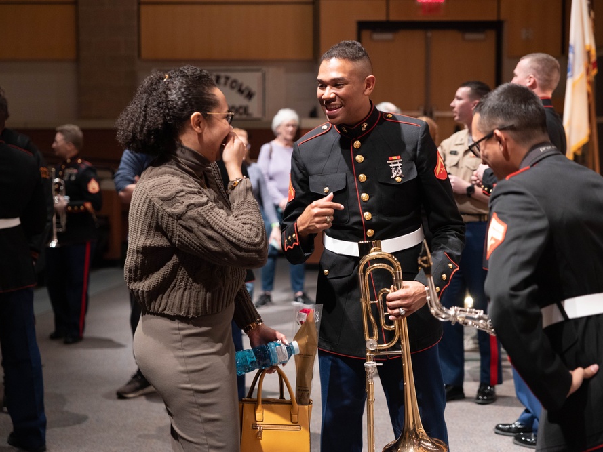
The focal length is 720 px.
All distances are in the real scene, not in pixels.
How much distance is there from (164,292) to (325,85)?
2.89 ft

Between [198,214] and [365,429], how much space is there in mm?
2252

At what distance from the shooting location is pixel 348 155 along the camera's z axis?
2393 millimetres

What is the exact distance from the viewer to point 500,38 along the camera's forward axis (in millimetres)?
9582

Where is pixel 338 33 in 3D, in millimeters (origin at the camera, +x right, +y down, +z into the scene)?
(486, -2506, 9354)

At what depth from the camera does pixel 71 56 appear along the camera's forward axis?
416 inches

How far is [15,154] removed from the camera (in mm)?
3453

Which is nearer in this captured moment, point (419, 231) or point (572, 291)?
point (572, 291)

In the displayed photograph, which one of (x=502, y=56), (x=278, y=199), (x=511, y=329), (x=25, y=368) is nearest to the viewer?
(x=511, y=329)

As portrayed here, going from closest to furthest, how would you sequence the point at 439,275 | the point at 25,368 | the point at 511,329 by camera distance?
the point at 511,329
the point at 439,275
the point at 25,368

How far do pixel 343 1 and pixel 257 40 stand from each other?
1.64m

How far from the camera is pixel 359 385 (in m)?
2.36

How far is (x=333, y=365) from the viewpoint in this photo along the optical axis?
236 centimetres

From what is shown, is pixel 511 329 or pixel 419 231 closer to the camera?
pixel 511 329

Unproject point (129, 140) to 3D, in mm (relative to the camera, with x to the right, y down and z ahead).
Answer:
(-463, -231, 1949)

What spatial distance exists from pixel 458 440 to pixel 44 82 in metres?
9.04

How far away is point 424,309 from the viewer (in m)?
2.34

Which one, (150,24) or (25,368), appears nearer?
(25,368)

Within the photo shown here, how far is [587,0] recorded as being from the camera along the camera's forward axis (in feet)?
20.5

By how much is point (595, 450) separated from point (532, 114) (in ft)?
2.58

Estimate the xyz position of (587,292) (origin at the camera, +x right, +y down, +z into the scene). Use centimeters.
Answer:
(64, 15, 160)

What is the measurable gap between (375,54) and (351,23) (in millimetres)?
547

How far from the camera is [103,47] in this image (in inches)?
407
